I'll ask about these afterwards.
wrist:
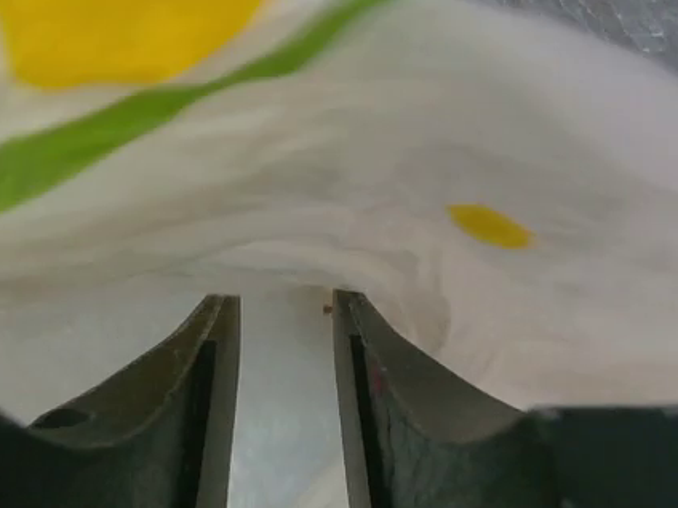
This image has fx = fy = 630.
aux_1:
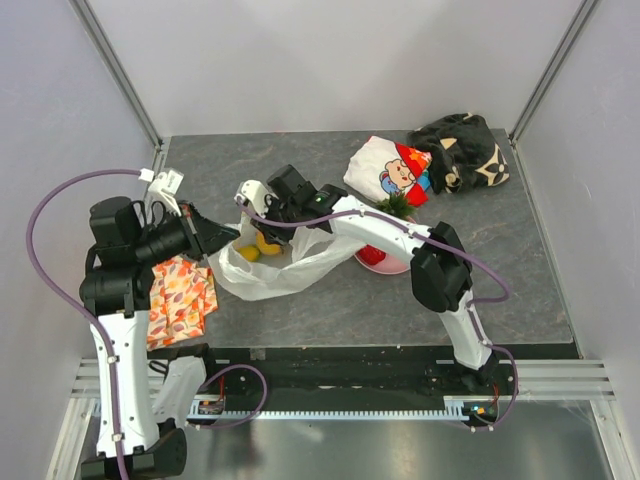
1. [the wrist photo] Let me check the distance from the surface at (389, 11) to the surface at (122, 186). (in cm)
13.0 centimetres
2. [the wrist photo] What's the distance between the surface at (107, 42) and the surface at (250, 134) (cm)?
6.7 centimetres
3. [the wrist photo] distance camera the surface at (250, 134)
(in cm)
24.2 centimetres
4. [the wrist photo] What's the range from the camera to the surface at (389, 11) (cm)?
25.5 centimetres
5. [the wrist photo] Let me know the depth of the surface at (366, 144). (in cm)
25.2 centimetres
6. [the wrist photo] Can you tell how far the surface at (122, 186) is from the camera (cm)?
23.5 centimetres
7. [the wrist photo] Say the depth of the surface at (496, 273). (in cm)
26.0 centimetres
